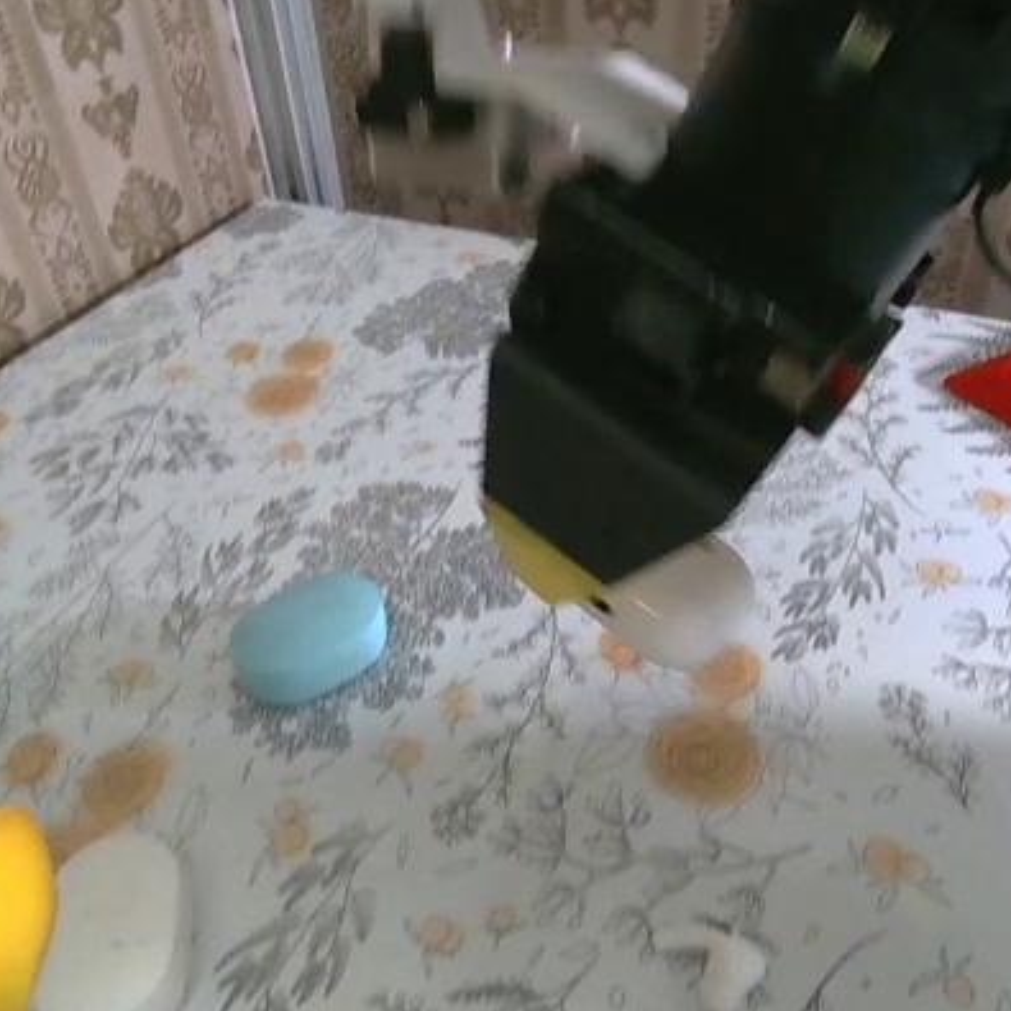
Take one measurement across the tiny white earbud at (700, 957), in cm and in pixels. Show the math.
Real span ≈ 3.0 cm
Endpoints: (661, 929), (748, 991)
Apparent span = √((748 - 661)² + (991 - 929)²) = 107 px
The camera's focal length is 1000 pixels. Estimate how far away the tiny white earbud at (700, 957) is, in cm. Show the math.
Distance = focal length · real span / apparent span = 1000 · 3.0 / 107 = 28.0 cm
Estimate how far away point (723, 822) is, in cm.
32.6
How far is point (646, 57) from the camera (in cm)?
62.0
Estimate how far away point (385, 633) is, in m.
0.40
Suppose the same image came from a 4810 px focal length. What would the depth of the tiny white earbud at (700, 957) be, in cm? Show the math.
Distance = focal length · real span / apparent span = 4810 · 3.0 / 107 = 134.9 cm
